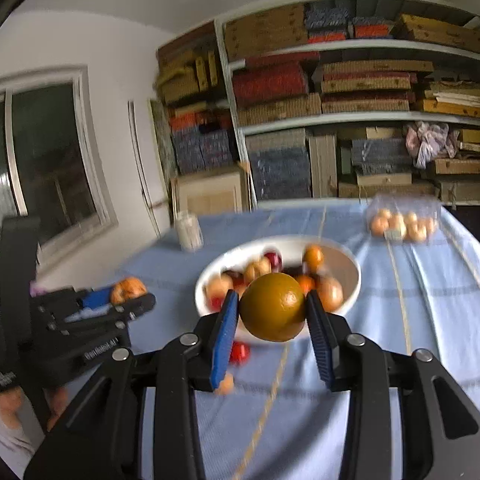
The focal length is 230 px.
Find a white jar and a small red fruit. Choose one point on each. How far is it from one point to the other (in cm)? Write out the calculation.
White jar: at (188, 231), depth ≈ 55.6 cm
Small red fruit: at (239, 353), depth ≈ 24.1 cm
Gap across the image ≈ 23.0 cm
Depth gap = 55.6 − 24.1 = 31.5 cm
Distance = √(gap across the image² + depth gap²) = √(23.0² + 31.5²) = 39.0 cm
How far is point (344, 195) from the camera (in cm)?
136.8
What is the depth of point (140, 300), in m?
0.177
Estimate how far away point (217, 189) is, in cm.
149.2
